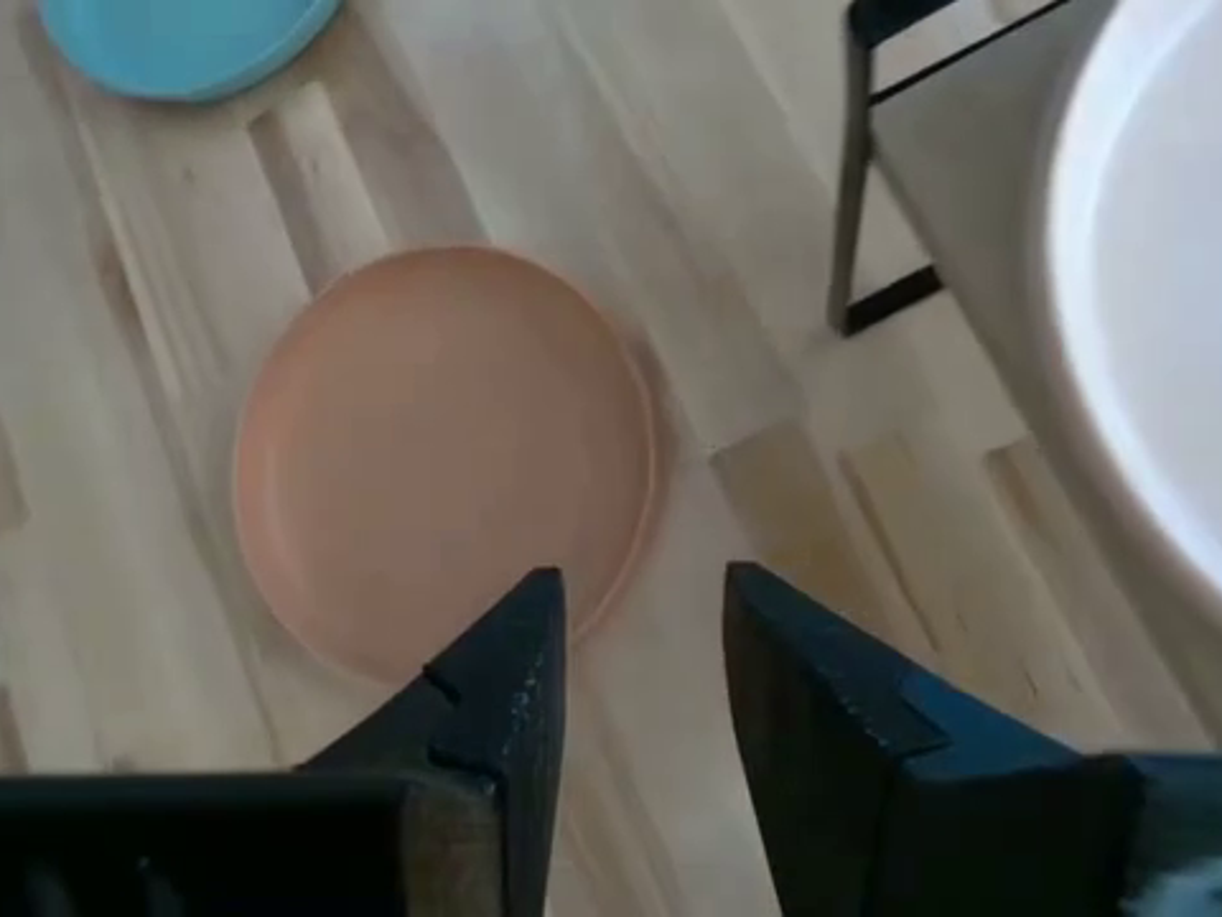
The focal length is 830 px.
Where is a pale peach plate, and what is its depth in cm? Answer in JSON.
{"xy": [446, 444], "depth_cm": 36.3}
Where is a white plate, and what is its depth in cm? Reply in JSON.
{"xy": [1205, 189], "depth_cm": 17.0}
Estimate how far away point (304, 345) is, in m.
0.383
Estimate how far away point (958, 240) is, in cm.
18.1
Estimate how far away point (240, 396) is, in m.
0.391
